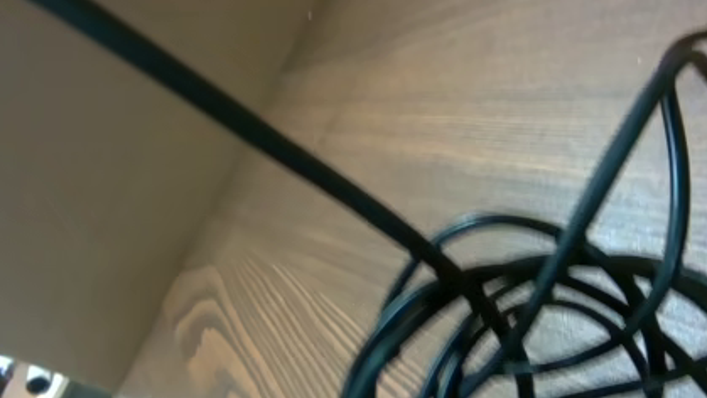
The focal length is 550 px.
Input: What's the camera depth reading for the spot at column 54, row 48? Answer in a sentence.
Output: Along the camera's viewing axis, the spot at column 54, row 48 is 26.6 in out.
Input: What's the depth to the spot at column 517, row 123? Answer in a sentence.
Output: The distance from the camera to the spot at column 517, row 123 is 12.8 in.
Input: In the actual world, the spot at column 228, row 31 is how far from the spot at column 296, row 275? Answer in a sentence.
Output: The vector from the spot at column 228, row 31 to the spot at column 296, row 275 has a length of 16.8 in.
Input: Please compute the straight-line distance between the spot at column 191, row 376 and the spot at column 517, row 123. Answer in a sentence.
Output: Measured point to point, the spot at column 191, row 376 and the spot at column 517, row 123 are 16.5 in apart.
Input: The spot at column 296, row 275 is less than 9 in from camera, true? Yes or no?
Output: No
